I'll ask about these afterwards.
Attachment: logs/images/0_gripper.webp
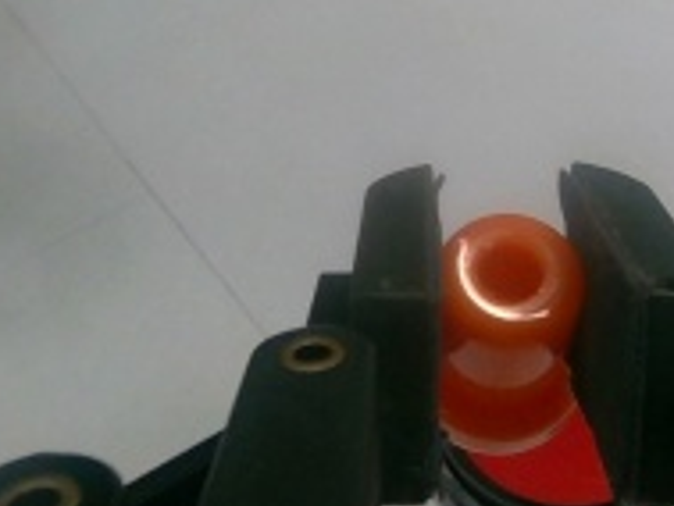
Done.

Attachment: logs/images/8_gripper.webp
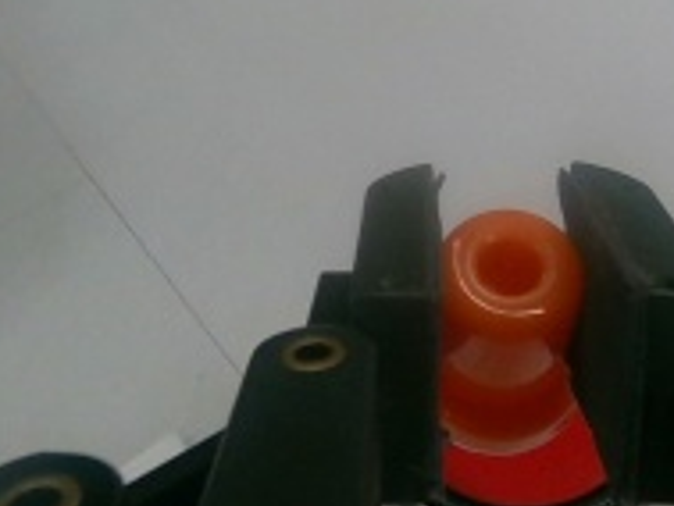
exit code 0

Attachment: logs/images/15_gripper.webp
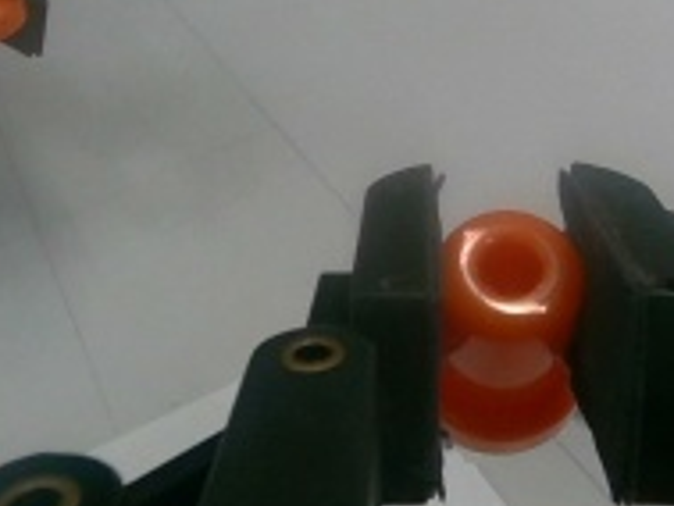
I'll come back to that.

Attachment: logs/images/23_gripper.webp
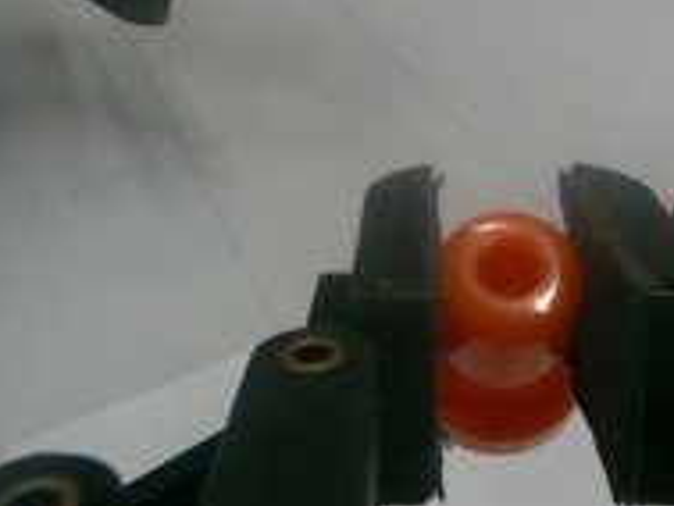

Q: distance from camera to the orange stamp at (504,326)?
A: The depth is 8.8cm.
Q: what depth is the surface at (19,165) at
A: Maybe 30.2cm.
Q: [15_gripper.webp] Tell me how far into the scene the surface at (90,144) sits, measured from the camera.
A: 31.7cm, roughly.
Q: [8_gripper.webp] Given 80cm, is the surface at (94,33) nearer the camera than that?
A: yep
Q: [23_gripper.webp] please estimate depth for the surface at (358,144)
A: Around 27.8cm.
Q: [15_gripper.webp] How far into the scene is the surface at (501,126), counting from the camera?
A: Roughly 28.2cm.
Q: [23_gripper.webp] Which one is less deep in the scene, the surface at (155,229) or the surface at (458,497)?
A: The surface at (458,497) sits closer.
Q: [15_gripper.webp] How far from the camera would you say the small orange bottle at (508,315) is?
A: 8.8cm from the camera.
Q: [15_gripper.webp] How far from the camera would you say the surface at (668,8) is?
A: 32.1cm or so.
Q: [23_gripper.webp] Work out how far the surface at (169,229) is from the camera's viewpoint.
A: Its depth is about 26.3cm.
